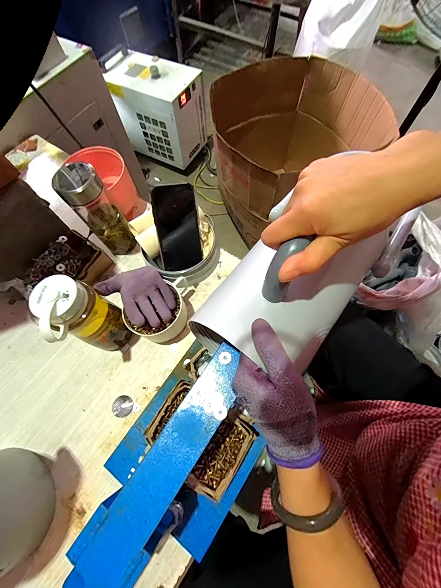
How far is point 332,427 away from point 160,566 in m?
0.396

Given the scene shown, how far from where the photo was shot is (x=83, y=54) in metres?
0.783

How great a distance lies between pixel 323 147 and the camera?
1257 millimetres

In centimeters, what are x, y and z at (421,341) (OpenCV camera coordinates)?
(48.3, 11.5, 59.3)

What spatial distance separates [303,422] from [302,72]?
55.18 inches

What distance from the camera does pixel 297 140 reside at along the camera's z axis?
131.1 cm

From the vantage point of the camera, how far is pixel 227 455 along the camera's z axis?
1.225 feet

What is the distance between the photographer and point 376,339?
545mm

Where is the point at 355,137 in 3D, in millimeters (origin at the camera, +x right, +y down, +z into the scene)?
(605, -700, 1102)

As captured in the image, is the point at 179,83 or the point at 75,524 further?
the point at 179,83

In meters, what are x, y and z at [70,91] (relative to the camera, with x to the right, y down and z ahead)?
(-0.487, -0.655, 0.800)

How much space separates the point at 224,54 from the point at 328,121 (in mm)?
1702

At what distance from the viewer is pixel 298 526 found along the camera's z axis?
0.228 meters

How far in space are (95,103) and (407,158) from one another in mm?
1078

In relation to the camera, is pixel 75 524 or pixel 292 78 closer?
pixel 75 524

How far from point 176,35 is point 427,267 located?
8.554 ft

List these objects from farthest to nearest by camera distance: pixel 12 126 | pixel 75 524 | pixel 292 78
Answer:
pixel 292 78 > pixel 12 126 > pixel 75 524

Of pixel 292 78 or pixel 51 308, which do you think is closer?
pixel 51 308

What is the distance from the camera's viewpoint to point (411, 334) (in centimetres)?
59.7

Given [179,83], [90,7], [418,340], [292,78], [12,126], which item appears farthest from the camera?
[90,7]

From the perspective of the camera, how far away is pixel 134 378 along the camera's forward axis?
0.468 metres

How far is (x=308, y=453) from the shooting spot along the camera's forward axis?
215mm

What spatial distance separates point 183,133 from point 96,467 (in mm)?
1649
